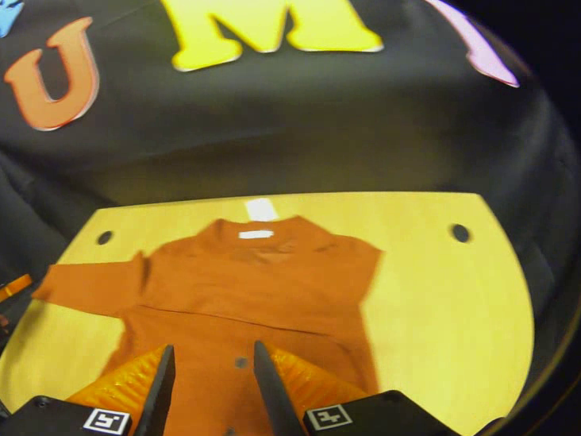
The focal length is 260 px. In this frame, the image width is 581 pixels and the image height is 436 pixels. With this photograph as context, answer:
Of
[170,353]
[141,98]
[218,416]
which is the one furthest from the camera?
[141,98]

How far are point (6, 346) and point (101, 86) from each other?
75.3 cm

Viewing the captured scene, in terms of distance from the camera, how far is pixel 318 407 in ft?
0.241

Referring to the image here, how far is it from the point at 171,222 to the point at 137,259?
146mm

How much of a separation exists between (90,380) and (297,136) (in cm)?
65.4

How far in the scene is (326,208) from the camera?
1.915 ft

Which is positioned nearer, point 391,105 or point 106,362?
point 106,362

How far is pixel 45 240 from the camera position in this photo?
598mm

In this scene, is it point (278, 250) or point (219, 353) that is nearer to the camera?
point (219, 353)

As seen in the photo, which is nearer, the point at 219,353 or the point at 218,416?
the point at 218,416

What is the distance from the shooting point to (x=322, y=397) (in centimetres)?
8.2

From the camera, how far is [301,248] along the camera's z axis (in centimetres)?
47.3

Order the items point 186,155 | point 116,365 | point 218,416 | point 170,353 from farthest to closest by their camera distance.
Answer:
point 186,155 > point 116,365 > point 218,416 > point 170,353

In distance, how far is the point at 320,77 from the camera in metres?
0.411

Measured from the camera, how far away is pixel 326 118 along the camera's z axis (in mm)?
472

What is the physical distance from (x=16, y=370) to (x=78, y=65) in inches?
31.17

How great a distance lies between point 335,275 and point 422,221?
0.276 meters

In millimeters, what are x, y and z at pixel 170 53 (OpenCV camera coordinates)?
(-188, -366, 353)

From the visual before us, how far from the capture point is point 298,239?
495 mm

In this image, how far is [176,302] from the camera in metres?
0.379

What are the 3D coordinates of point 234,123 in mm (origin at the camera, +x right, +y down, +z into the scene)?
(-99, -217, 476)

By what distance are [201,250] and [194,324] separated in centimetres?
17.4

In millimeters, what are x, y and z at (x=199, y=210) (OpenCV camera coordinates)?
(-223, -24, 604)
